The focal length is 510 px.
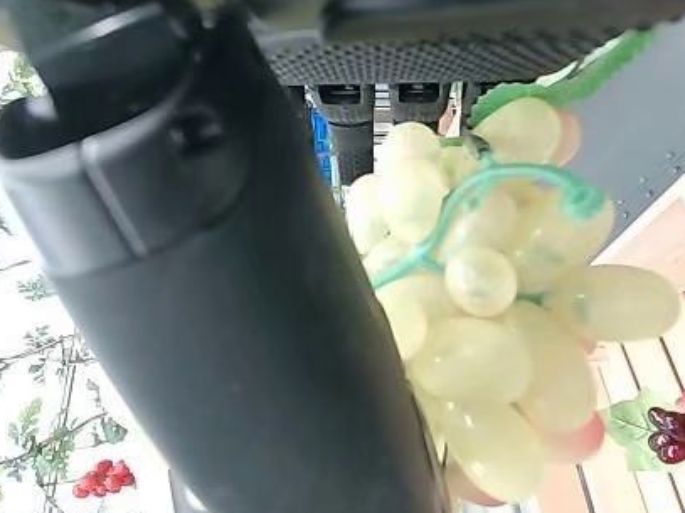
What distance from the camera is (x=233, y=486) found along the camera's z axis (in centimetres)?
8.1

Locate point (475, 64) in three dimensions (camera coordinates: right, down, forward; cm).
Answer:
(2.2, -3.2, 8.1)

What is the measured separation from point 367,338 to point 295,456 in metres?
0.02

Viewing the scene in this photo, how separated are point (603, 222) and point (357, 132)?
0.250 ft

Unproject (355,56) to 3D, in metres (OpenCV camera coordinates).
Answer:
(0.002, -0.033, 0.082)

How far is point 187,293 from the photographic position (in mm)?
63

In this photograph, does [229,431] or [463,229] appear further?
[463,229]

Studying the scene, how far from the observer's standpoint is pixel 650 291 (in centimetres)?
11.8

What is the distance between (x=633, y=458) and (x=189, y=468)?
552 millimetres

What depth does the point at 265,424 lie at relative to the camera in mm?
75

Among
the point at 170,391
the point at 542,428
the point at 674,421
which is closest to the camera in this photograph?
the point at 170,391

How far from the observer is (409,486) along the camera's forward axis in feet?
0.33

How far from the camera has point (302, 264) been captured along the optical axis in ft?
0.22

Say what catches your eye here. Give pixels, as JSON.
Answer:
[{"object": "grapes", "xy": [490, 308]}]

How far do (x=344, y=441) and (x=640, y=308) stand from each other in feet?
0.26

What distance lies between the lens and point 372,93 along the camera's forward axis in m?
0.12

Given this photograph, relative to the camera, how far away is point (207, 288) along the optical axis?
0.06m

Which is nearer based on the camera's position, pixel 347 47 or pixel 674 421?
pixel 347 47
